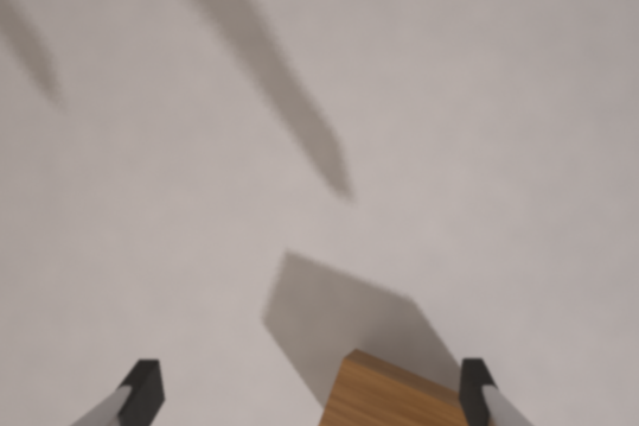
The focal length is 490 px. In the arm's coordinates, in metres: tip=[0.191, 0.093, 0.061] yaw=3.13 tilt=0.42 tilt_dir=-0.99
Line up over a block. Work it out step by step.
Block: at (400, 424)
Going straight down, the gripper lands at: (348, 351)
Error right in the image: about 0.022 m
Error up in the image: about -0.020 m
Image right, in the arm's axes = (cos(yaw), sin(yaw)) = (cos(3.13), sin(3.13)) = (-1.000, 0.012)
Image up, in the arm's axes = (-sin(yaw), cos(yaw)) = (-0.012, -1.000)
Move = error right * image right + error up * image up = 0.022 * (-1.000, 0.012) + (-0.020) * (-0.012, -1.000) = (-0.022, 0.020) m
Goal = tip + move = (0.191, 0.093) + (-0.022, 0.020) = (0.169, 0.113) m
Distance to move = sqrt((-0.022)^2 + 0.020^2) = 0.030 m
Lined up before moving (within 0.02 m)? 0.030 >= 0.02, so no
